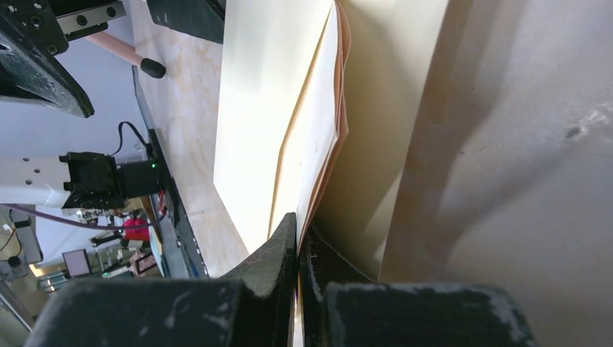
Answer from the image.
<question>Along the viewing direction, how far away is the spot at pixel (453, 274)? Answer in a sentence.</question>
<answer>The spot at pixel (453, 274) sits 3.5 inches from the camera.</answer>
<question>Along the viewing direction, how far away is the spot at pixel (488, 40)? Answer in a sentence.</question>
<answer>The spot at pixel (488, 40) sits 2.7 inches from the camera.</answer>
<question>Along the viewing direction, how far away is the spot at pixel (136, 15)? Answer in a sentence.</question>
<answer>The spot at pixel (136, 15) sits 20.6 inches from the camera.</answer>
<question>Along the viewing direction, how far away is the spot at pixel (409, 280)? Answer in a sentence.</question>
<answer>The spot at pixel (409, 280) sits 4.1 inches from the camera.</answer>
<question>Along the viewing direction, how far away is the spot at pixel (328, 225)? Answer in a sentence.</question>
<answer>The spot at pixel (328, 225) sits 5.5 inches from the camera.</answer>
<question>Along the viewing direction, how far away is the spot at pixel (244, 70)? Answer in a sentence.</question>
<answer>The spot at pixel (244, 70) sits 6.9 inches from the camera.</answer>
